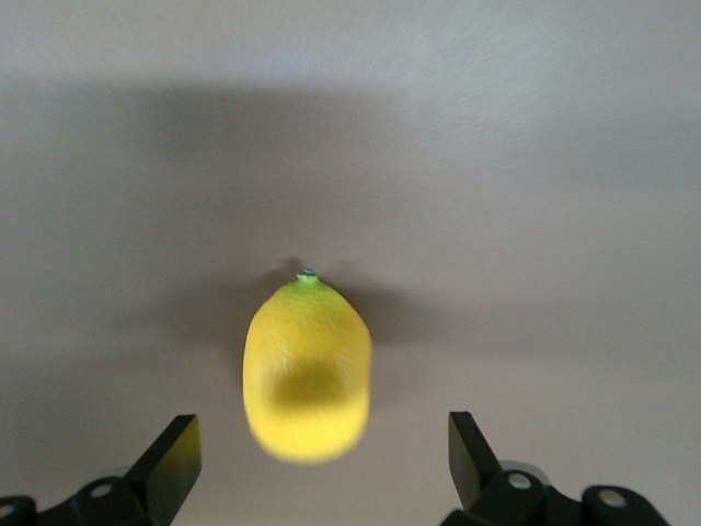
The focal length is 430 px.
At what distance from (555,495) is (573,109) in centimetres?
17.0

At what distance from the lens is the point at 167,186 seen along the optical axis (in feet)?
0.68

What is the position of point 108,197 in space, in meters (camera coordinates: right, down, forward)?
(-0.122, -0.033, 0.209)

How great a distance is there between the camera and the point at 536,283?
232 millimetres

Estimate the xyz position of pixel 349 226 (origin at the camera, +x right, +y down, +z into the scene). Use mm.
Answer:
(-2, -20, 217)

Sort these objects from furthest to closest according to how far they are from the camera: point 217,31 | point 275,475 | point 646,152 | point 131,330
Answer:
point 275,475
point 131,330
point 646,152
point 217,31

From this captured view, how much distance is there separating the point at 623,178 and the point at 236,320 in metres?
0.22

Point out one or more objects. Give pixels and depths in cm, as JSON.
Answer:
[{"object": "lemon", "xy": [308, 367], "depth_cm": 17.5}]

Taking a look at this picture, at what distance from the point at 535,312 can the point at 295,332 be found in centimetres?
14.0

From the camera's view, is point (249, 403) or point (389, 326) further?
point (389, 326)

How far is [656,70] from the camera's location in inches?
7.62

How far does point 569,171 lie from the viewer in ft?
0.69

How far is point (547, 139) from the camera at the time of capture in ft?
0.67

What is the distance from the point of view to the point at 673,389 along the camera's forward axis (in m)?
0.26

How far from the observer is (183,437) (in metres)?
0.13

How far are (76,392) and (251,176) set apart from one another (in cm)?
17.3

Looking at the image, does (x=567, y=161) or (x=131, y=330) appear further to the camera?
(x=131, y=330)

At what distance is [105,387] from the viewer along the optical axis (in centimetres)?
25.1
